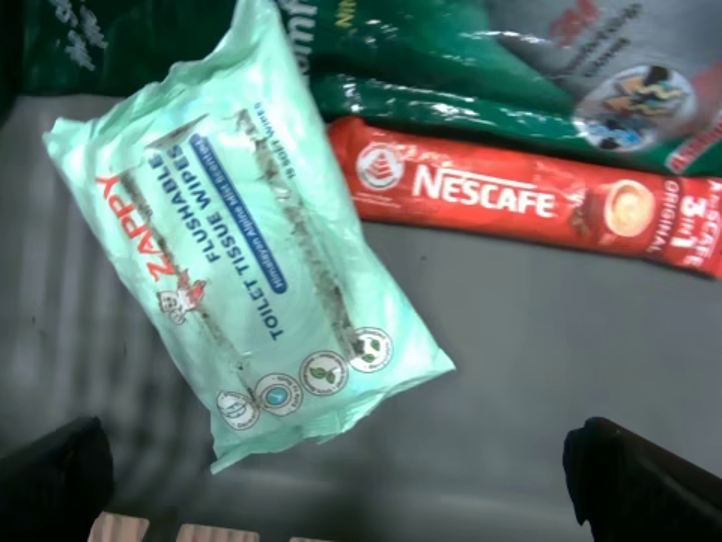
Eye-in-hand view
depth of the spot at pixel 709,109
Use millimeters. Its depth is about 150 mm.
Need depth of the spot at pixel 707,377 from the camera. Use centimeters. Estimated at 19.1 cm.
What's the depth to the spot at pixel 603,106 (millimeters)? I'd say 153 mm.
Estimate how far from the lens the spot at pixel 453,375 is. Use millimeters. Roughly 178 mm from the viewpoint.
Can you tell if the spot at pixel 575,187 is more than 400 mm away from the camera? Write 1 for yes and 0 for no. 0
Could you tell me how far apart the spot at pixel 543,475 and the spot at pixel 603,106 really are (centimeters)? Estimated: 13.2 cm.
